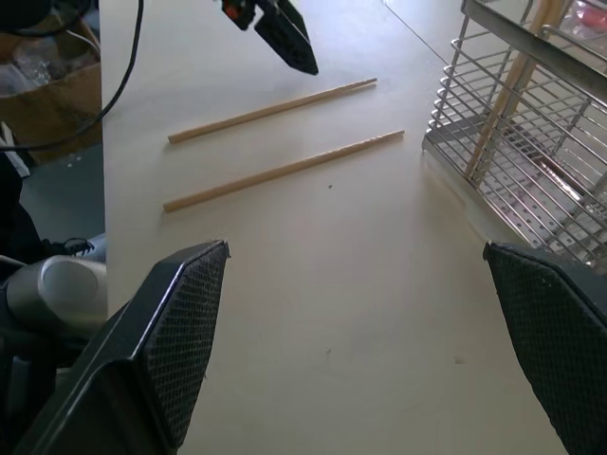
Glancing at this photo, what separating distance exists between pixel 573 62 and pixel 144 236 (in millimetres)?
301

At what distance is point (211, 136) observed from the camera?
37.1cm

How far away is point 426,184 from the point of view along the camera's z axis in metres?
0.32

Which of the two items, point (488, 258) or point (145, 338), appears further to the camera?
point (488, 258)

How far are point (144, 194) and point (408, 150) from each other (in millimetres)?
245

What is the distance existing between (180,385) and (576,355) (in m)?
0.07

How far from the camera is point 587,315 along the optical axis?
0.208ft

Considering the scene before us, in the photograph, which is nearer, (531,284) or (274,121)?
(531,284)

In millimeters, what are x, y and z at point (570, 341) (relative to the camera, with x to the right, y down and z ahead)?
(50, 21, 68)

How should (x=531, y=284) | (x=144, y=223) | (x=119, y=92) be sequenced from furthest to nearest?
(x=119, y=92) > (x=144, y=223) > (x=531, y=284)

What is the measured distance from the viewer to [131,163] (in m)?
0.35

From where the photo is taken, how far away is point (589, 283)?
0.07 m

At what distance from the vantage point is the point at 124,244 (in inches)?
11.80

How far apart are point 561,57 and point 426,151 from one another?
0.17 meters

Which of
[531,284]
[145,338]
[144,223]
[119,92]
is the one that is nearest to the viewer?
[145,338]

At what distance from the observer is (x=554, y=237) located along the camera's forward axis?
25.0cm

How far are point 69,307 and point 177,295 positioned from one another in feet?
1.29

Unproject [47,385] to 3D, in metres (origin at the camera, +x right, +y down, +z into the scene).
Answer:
(-0.244, 0.155, 0.357)

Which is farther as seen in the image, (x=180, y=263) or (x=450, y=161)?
(x=450, y=161)

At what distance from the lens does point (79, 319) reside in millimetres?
395

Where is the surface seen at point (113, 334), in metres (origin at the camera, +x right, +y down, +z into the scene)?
(-0.031, 0.018, 0.061)

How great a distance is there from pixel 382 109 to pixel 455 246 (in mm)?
176

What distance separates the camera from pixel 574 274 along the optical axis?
7.1 centimetres
